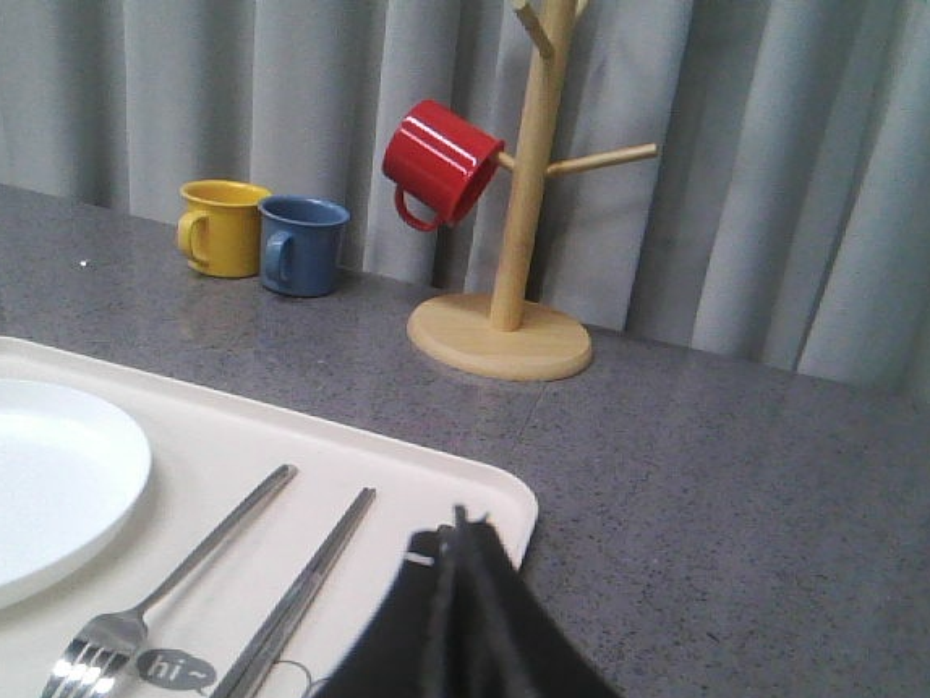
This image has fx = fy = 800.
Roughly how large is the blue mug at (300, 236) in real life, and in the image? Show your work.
Real size ≈ 8.9 cm
Edge pixels: (294, 296), (305, 197)
Apparent size = √((305 - 294)² + (296 - 197)²) = 100 px
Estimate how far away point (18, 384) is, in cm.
43.9
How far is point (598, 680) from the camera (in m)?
0.07
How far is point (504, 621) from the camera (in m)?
0.09
